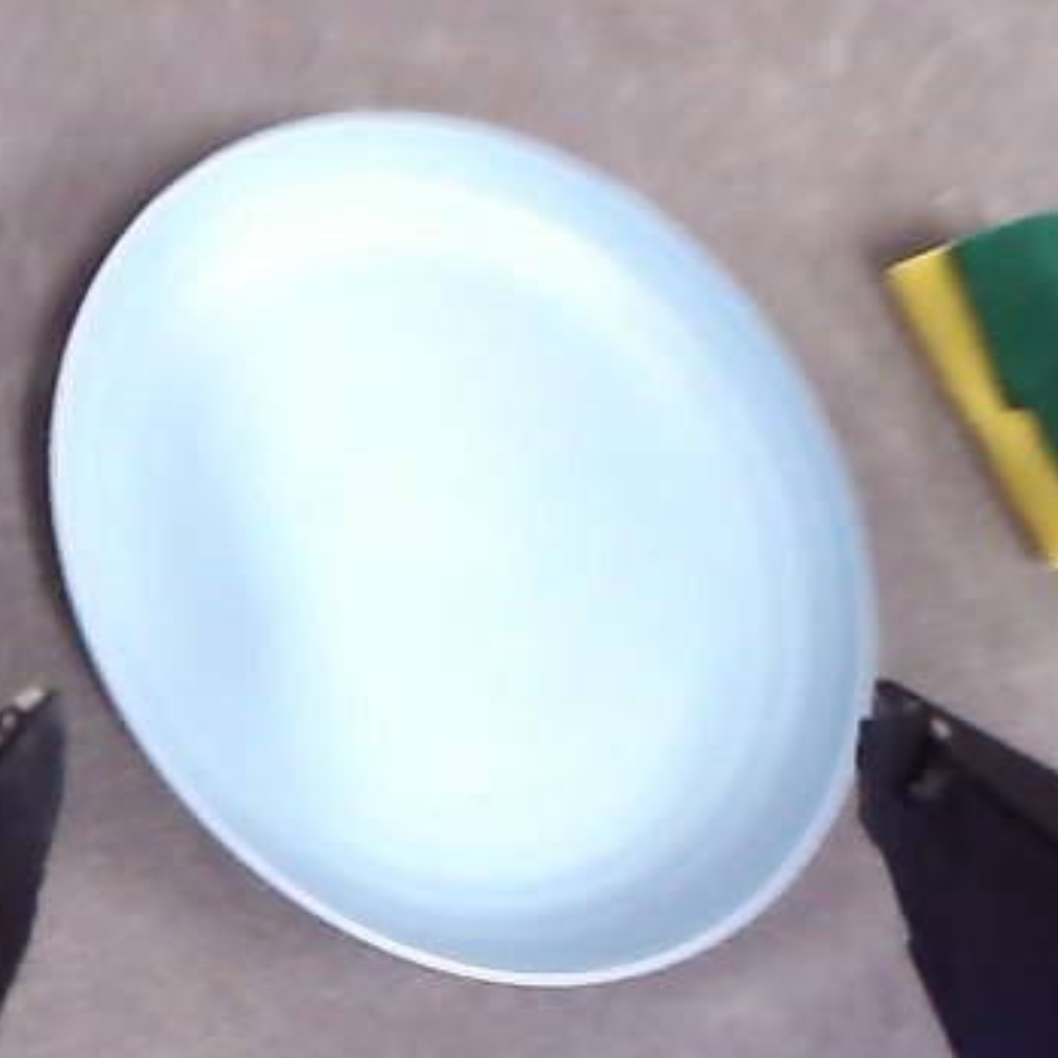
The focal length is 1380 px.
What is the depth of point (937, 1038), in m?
0.342
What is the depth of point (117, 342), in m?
0.290
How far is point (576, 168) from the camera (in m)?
0.360
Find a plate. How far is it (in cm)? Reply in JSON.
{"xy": [451, 497], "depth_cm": 32.8}
